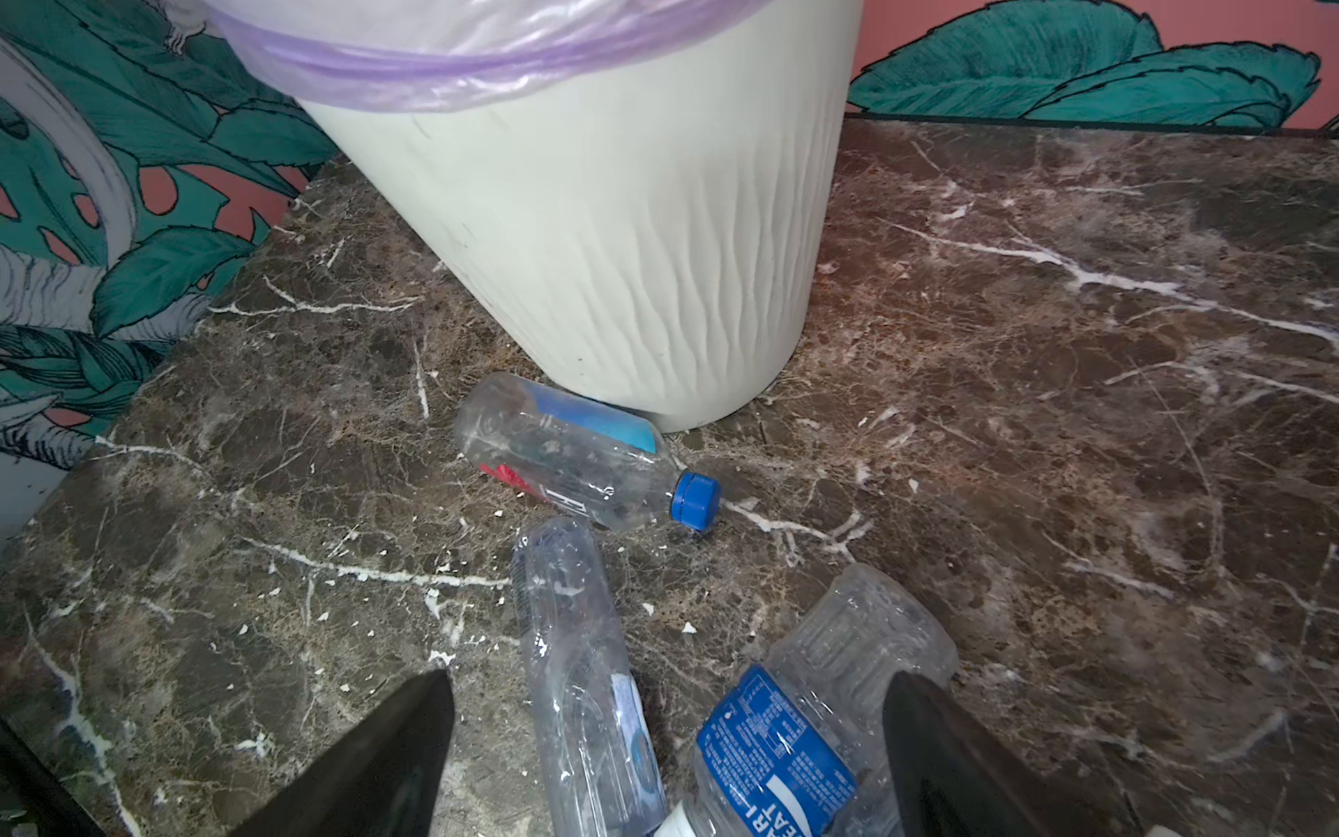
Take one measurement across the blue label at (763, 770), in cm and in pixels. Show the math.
Real size ~ 4.5 cm
Opposite edges: (729, 800), (812, 728)
Size in the image = sqrt((812 - 729)**2 + (800 - 728)**2) = 110 px
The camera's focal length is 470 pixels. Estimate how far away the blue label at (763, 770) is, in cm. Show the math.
Distance from the camera = focal length * real size / size in the image = 470 * 4.5 / 110 = 19.2 cm
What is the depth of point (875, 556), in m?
0.284
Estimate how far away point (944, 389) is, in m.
0.316
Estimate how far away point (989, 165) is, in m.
0.384
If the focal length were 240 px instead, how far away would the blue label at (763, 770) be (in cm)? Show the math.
Distance from the camera = focal length * real size / size in the image = 240 * 4.5 / 110 = 9.8 cm
